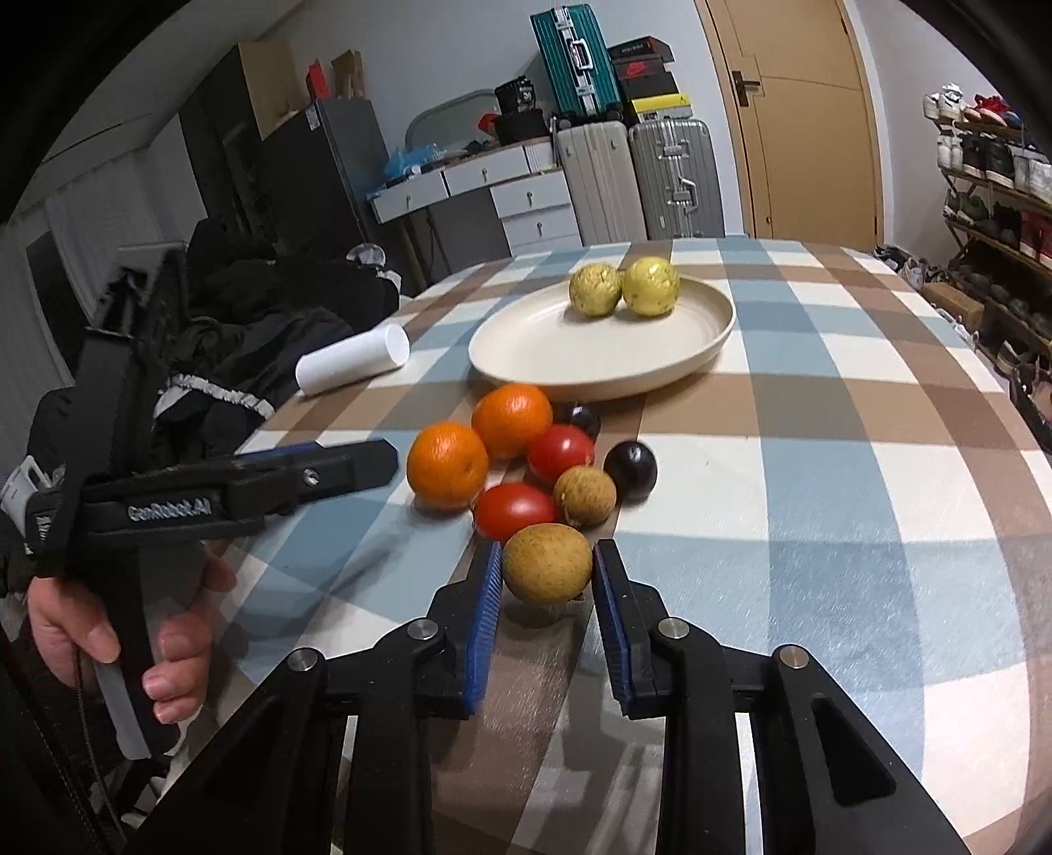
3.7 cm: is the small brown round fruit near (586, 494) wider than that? No
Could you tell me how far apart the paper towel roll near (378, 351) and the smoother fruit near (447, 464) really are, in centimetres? About 22.6 cm
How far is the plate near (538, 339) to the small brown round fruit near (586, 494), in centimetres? About 20.3 cm
